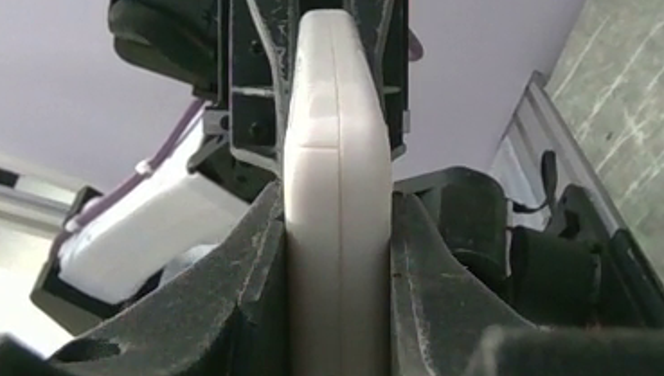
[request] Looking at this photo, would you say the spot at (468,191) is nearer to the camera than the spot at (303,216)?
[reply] Nope
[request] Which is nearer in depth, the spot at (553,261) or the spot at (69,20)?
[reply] The spot at (553,261)
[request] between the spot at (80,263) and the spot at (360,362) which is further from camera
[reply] The spot at (80,263)
